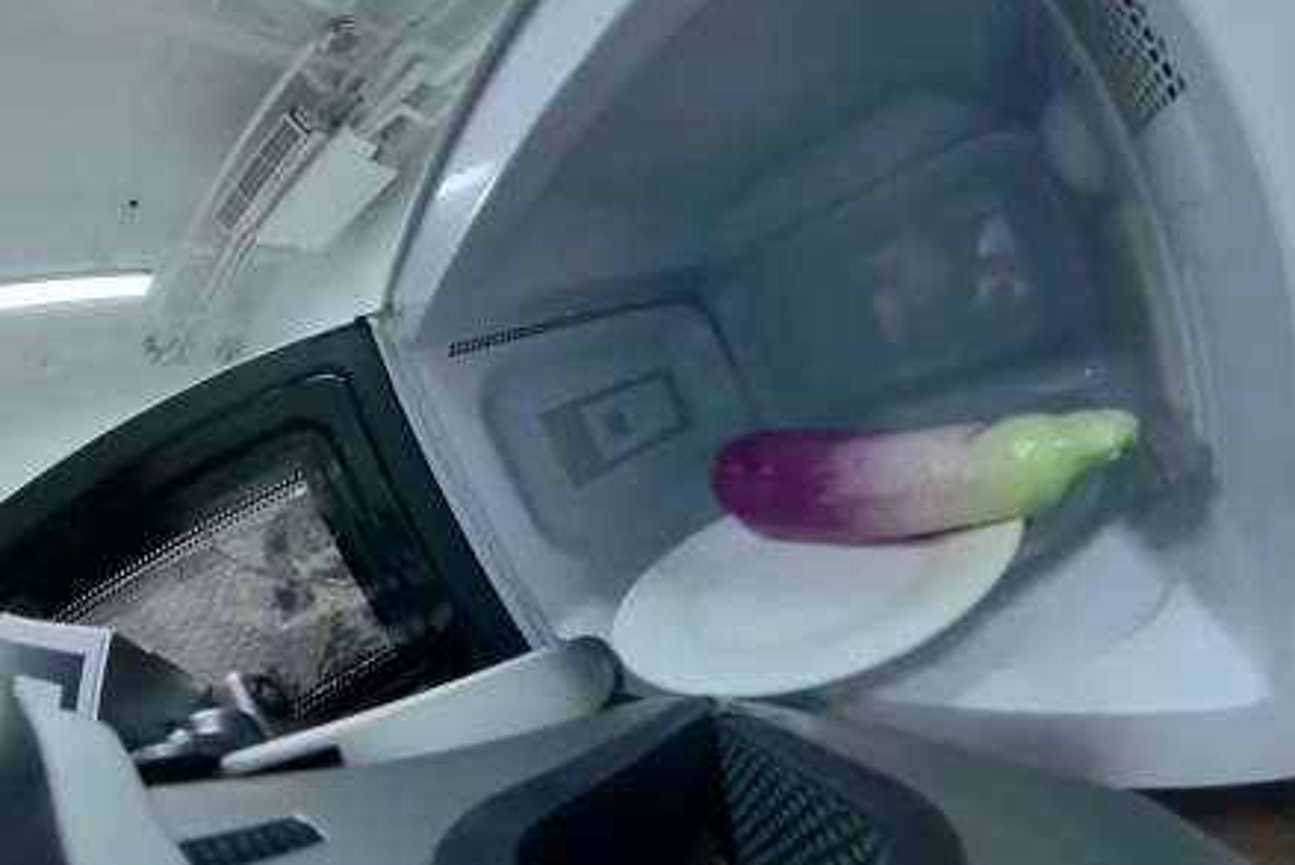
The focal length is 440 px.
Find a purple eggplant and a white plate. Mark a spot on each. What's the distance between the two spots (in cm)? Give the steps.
Purple eggplant: at (918, 473), depth ≈ 14.2 cm
White plate: at (809, 600), depth ≈ 14.7 cm
Gap across the image ≈ 5.7 cm
Depth gap = 14.7 − 14.2 = 0.5 cm
Straight-line distance = √(gap across the image² + depth gap²) = √(5.7² + 0.5²) = 5.7 cm
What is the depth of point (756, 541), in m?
0.187
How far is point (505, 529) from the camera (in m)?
0.226
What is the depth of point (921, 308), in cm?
29.2
